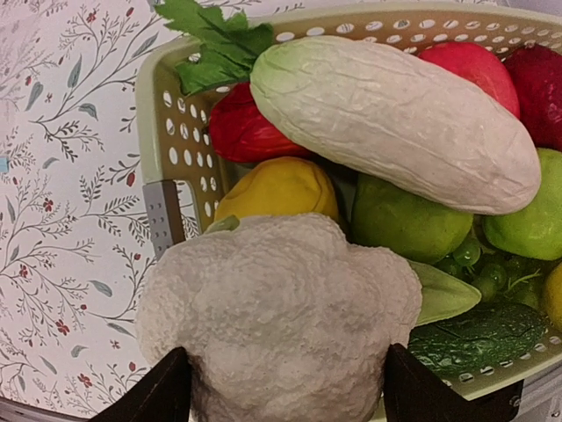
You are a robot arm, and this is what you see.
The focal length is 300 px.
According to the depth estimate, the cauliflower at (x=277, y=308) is 8.1 cm from the camera.
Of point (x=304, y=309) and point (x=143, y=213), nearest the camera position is point (x=304, y=309).
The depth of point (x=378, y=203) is 13.9 cm.
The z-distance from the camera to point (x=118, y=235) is 21.5 cm.
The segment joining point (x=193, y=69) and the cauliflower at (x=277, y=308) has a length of 10.9 cm.
